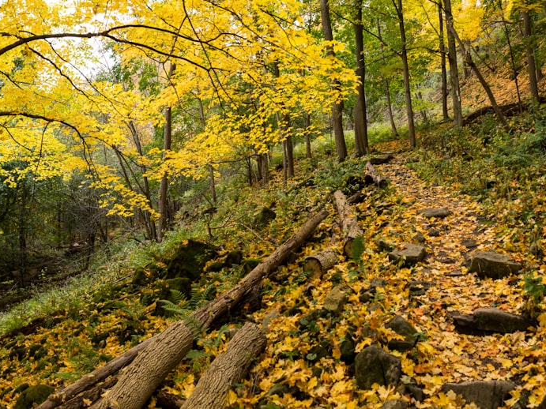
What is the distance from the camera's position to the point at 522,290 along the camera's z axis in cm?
447

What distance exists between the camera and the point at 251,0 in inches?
210

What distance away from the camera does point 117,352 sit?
229 inches

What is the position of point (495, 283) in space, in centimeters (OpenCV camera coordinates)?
(260, 93, 490)

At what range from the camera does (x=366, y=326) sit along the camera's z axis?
4210 millimetres

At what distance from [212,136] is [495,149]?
7703 mm

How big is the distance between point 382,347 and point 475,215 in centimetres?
420

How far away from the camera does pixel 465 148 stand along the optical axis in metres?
11.6

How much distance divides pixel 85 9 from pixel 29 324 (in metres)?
7.18

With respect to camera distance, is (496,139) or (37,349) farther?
(496,139)

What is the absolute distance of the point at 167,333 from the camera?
15.8 feet

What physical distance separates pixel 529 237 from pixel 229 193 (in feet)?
46.1

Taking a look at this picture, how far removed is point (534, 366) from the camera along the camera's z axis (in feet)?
11.0

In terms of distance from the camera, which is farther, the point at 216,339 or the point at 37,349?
the point at 37,349

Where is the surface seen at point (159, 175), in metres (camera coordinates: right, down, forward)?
(-3.68, -0.93, 12.32)

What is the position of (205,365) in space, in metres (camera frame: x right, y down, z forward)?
(-0.80, 1.89, 4.52)

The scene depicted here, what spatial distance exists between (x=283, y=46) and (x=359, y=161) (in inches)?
322

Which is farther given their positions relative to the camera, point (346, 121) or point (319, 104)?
point (346, 121)

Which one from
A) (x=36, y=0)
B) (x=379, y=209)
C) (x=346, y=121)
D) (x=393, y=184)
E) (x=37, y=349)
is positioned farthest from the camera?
(x=346, y=121)

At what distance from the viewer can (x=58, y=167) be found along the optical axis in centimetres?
1019

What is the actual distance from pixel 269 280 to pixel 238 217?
5.01 meters

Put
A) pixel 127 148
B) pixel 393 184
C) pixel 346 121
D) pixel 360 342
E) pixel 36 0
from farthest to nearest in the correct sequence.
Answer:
1. pixel 346 121
2. pixel 127 148
3. pixel 393 184
4. pixel 36 0
5. pixel 360 342

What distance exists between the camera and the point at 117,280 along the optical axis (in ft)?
33.5
